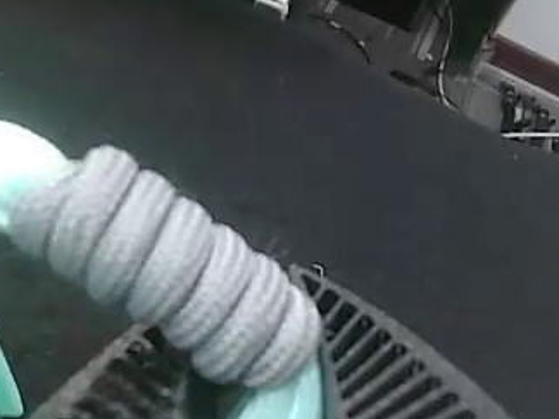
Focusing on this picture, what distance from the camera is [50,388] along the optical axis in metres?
0.300

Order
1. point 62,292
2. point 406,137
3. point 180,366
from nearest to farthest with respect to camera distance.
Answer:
point 180,366 < point 62,292 < point 406,137

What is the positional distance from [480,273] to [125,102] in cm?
19.9

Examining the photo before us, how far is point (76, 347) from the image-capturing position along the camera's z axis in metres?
0.311

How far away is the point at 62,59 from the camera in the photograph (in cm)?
40.2

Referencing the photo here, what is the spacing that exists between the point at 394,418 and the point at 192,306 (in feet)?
0.099

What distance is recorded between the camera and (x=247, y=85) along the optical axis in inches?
16.89

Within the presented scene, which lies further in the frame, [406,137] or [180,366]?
[406,137]

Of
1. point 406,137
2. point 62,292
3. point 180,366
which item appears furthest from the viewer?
point 406,137

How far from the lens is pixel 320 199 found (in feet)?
1.289

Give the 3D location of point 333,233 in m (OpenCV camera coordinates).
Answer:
(0.027, 0.012, 0.382)

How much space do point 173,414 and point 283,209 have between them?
0.927 ft

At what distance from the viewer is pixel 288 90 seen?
436 mm

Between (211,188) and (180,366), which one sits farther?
(211,188)

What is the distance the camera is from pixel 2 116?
0.370 metres

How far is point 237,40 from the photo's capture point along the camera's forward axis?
1.474 feet

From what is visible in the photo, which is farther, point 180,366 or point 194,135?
point 194,135

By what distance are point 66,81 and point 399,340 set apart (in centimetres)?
32.0

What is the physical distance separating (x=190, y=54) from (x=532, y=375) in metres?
0.245

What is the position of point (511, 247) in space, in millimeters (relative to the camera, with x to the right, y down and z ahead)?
(125, 21, 410)

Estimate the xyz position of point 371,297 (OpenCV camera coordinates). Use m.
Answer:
(0.043, 0.042, 0.365)

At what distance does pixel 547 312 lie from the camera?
389 millimetres

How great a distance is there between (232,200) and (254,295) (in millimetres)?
269
